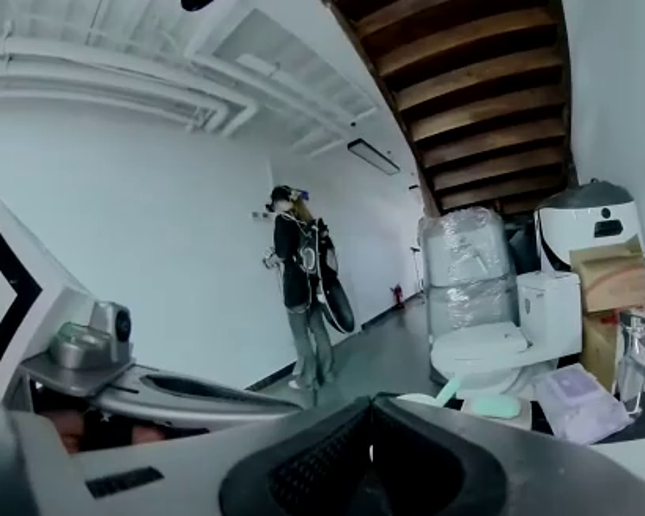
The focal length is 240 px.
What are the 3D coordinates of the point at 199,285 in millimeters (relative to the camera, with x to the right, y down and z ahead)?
(-937, 194, 1746)

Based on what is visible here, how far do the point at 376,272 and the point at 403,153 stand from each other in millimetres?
2010

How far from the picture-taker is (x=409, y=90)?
4.786 feet

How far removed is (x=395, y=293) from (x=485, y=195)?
94.53 inches

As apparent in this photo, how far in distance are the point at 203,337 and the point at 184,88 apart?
1.808m

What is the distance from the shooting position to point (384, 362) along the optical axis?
75.73 inches

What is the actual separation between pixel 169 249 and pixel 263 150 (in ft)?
4.380

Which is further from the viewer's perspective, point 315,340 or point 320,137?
point 320,137

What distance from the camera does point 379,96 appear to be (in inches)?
77.46

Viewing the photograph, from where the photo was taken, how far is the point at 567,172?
53.82 inches

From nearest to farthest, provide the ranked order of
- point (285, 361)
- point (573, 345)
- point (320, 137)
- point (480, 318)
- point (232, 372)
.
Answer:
point (573, 345) < point (480, 318) < point (232, 372) < point (285, 361) < point (320, 137)

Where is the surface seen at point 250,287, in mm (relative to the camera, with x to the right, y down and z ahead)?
(-623, 245, 2057)

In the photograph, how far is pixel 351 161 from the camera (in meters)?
3.473

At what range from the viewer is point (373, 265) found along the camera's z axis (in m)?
3.532

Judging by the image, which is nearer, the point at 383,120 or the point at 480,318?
the point at 480,318

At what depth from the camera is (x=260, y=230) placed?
7.264 feet

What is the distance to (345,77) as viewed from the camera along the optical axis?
1710 mm

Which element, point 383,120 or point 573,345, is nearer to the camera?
point 573,345

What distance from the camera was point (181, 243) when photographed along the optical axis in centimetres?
170.1

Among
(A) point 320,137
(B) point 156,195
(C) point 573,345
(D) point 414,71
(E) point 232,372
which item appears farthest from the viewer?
(A) point 320,137

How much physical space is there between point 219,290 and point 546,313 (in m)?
2.068

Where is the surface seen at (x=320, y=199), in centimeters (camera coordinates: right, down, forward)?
(-3.8, -71.3, 286.8)

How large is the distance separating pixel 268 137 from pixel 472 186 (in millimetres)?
2143
